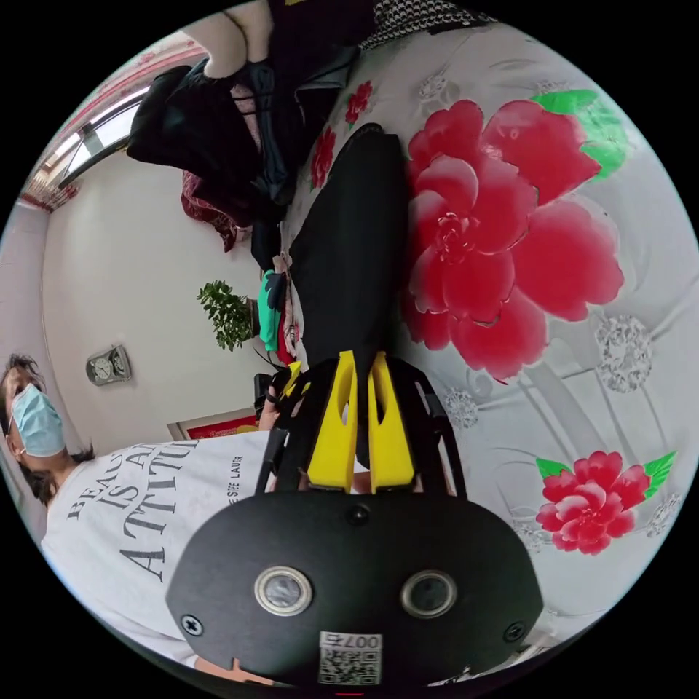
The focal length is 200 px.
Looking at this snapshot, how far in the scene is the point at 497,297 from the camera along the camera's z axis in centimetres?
9.9

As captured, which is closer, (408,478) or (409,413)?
(408,478)

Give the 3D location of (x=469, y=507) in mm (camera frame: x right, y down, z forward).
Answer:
(33, 43, 43)

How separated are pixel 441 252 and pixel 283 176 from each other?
0.53 meters

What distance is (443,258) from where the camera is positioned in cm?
12.7

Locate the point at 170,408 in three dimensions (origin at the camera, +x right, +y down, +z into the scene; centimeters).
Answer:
(-152.1, 44.0, 128.0)

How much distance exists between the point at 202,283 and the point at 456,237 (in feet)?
5.37

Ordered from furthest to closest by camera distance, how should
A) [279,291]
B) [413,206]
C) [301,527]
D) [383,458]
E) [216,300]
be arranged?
1. [216,300]
2. [279,291]
3. [413,206]
4. [383,458]
5. [301,527]

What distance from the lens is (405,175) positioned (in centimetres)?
13.1

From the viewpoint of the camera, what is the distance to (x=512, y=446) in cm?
10.1

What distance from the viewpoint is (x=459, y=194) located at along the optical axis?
9.8 centimetres

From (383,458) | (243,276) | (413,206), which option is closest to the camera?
(383,458)

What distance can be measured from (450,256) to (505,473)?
0.16 meters

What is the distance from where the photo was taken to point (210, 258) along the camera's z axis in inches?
45.68

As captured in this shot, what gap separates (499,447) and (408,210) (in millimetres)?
194

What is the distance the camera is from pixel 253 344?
1444 mm

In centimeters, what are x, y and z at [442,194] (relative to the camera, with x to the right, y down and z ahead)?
(6.5, -11.5, 11.0)

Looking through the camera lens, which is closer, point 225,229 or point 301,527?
point 301,527

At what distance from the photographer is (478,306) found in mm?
112

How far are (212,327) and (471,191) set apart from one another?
1658 millimetres

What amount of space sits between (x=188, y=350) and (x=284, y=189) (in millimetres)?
1395

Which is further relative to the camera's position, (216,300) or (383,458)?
(216,300)

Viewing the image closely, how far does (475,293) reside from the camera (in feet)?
0.37
